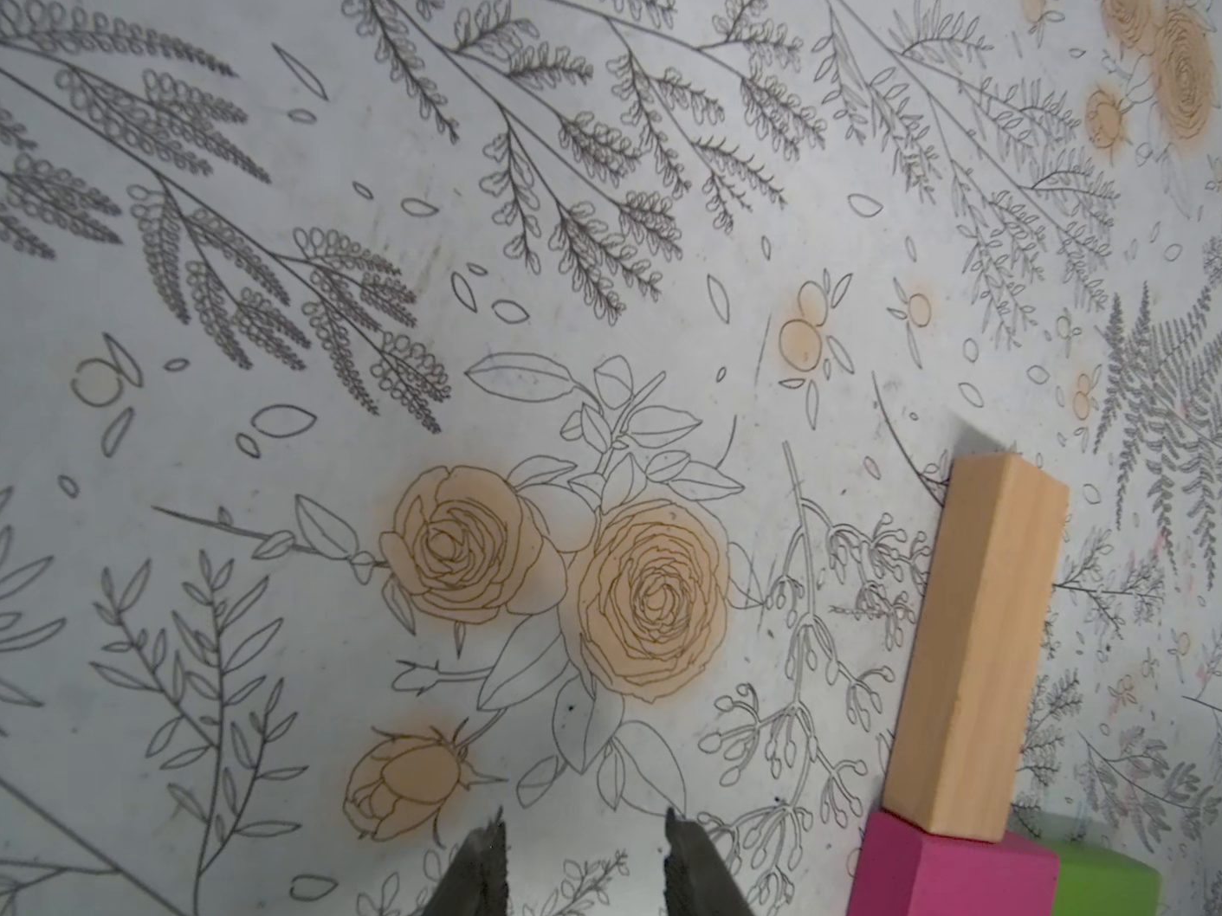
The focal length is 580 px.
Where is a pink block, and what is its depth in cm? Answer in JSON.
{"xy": [950, 902], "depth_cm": 13.8}
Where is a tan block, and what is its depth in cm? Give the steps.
Location: (961, 722)
Opposite edges: (915, 632), (1038, 657)
Size in pixels = √((1038 − 915)² + (657 − 632)²) = 126 px
Actual size ≈ 3.1 cm
Distance from the camera = focal length × actual size ÷ size in pixels = 580 × 3.1 ÷ 126 = 14.3 cm
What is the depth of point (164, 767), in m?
0.085
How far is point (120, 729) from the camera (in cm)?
8.3
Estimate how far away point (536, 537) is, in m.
0.108
